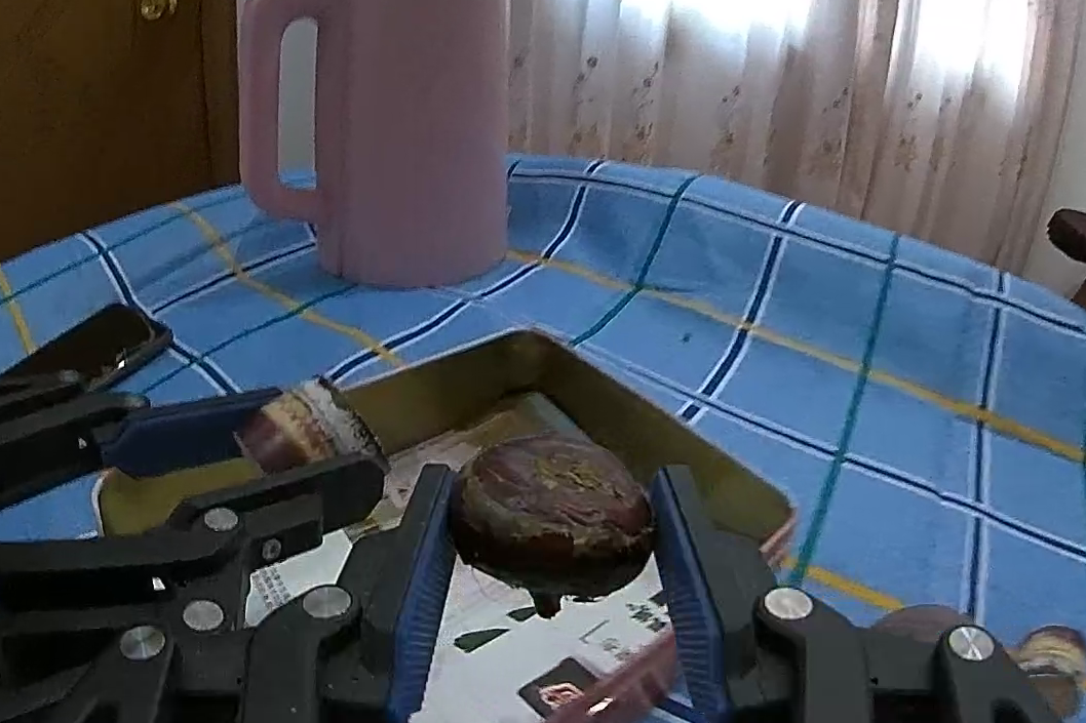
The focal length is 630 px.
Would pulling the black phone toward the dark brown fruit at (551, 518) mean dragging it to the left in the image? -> No.
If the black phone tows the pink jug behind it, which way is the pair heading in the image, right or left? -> Left.
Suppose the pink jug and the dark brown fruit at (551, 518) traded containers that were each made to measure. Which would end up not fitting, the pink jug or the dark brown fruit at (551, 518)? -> The pink jug.
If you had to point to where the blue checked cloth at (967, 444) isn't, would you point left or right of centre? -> Left.
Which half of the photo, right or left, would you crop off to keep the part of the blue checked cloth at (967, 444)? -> Left.
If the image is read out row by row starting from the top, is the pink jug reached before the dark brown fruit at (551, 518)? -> Yes.
